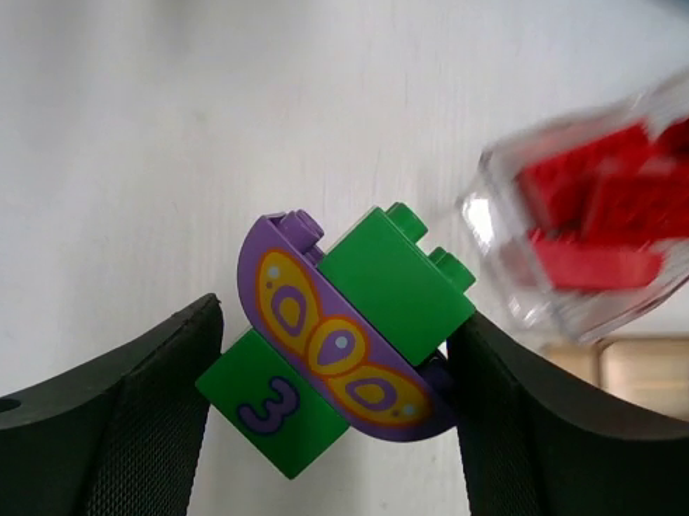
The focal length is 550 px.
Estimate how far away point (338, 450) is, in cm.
25.3
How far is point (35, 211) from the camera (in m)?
0.266
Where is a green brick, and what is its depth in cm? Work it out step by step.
Location: (236, 384)
Edges: (222, 355), (320, 453)
Size in pixels = sqrt((320 - 222)^2 + (453 - 355)^2) = 139 px
Actual size: about 3.1 cm
Distance from the camera = focal length * actual size / size in pixels = 550 * 3.1 / 139 = 12.3 cm
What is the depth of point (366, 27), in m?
0.286
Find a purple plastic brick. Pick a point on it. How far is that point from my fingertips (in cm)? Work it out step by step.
Where the fingertips would meet: pixel (333, 310), depth: about 14.9 cm
Purple plastic brick: pixel (292, 233), depth: about 12.2 cm
Ahead = object depth - fingertip depth = 12.2 - 14.9 = -2.7 cm
Right of the fingertips: about -0.8 cm
Down from the fingertips: about -2.0 cm
Distance = sqrt(ahead^2 + right^2 + down^2) = sqrt((-2.7)^2 + (-0.8)^2 + (-2.0)^2) = 3.5 cm
